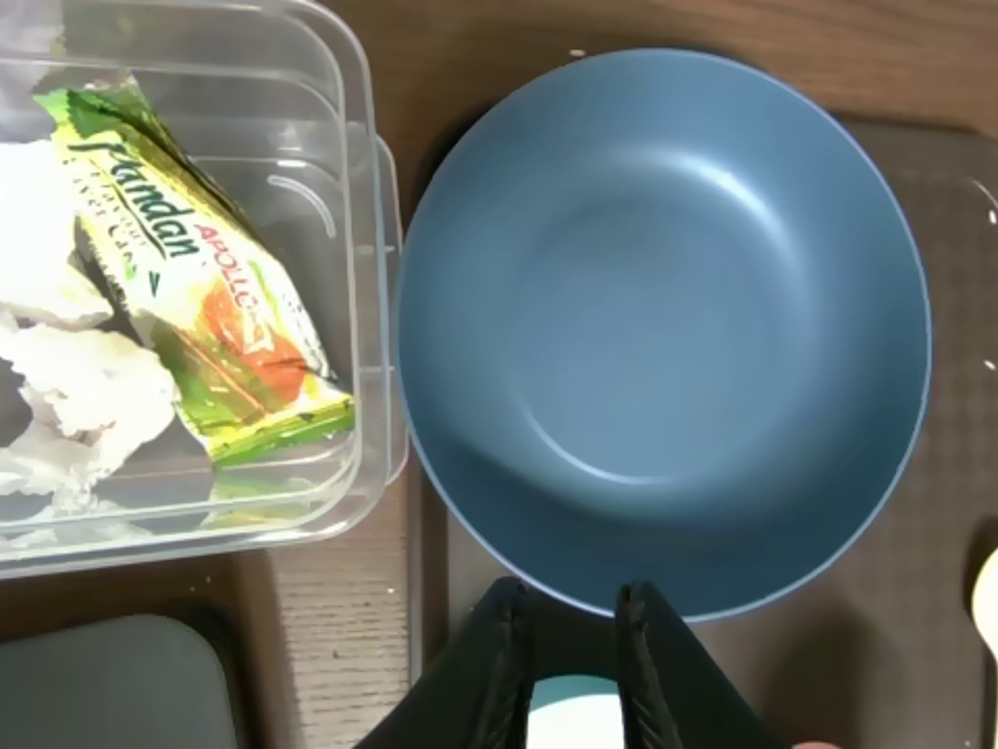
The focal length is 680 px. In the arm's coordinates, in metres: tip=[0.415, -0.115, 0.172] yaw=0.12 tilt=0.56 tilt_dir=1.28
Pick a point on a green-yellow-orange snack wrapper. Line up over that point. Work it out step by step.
Green-yellow-orange snack wrapper: at (202, 288)
Spot straight below the gripper: (467, 496)
Gap right in the image ≈ -0.089 m
Gap up in the image ≈ 0.069 m
Image right, in the arm's axes = (cos(yaw), sin(yaw)) = (cos(0.12), sin(0.12)) = (0.993, 0.120)
Image up, in the arm's axes = (-sin(yaw), cos(yaw)) = (-0.120, 0.993)
Move = gap right * image right + gap up * image up = -0.089 * (0.993, 0.120) + 0.069 * (-0.120, 0.993) = (-0.097, 0.058) m
Goal = tip + move = (0.415, -0.115) + (-0.097, 0.058) = (0.318, -0.057) m
Length of the move = sqrt((-0.097)^2 + 0.058^2) = 0.113 m
Already lined up (within 0.02 m)? 0.113 >= 0.02, so no
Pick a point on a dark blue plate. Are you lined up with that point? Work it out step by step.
Dark blue plate: at (664, 308)
Spot straight below the gripper: (467, 496)
Gap right in the image ≈ 0.084 m
Gap up in the image ≈ 0.072 m
Image right, in the arm's axes = (cos(yaw), sin(yaw)) = (cos(0.12), sin(0.12)) = (0.993, 0.120)
Image up, in the arm's axes = (-sin(yaw), cos(yaw)) = (-0.120, 0.993)
Move = gap right * image right + gap up * image up = 0.084 * (0.993, 0.120) + 0.072 * (-0.120, 0.993) = (0.075, 0.082) m
Goal = tip + move = (0.415, -0.115) + (0.075, 0.082) = (0.490, -0.033) m
Length of the move = sqrt(0.075^2 + 0.082^2) = 0.111 m
Lined up (within 0.02 m)? 0.111 >= 0.02, so no
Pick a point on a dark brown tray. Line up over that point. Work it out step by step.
Dark brown tray: at (853, 662)
Spot straight below the gripper: (467, 496)
Gap right in the image ≈ 0.179 m
Gap up in the image ≈ -0.084 m
Image right, in the arm's axes = (cos(yaw), sin(yaw)) = (cos(0.12), sin(0.12)) = (0.993, 0.120)
Image up, in the arm's axes = (-sin(yaw), cos(yaw)) = (-0.120, 0.993)
Move = gap right * image right + gap up * image up = 0.179 * (0.993, 0.120) + (-0.084) * (-0.120, 0.993) = (0.188, -0.062) m
Goal = tip + move = (0.415, -0.115) + (0.188, -0.062) = (0.603, -0.177) m
Length of the move = sqrt(0.188^2 + (-0.062)^2) = 0.198 m
Already lined up (within 0.02 m)? 0.198 >= 0.02, so no
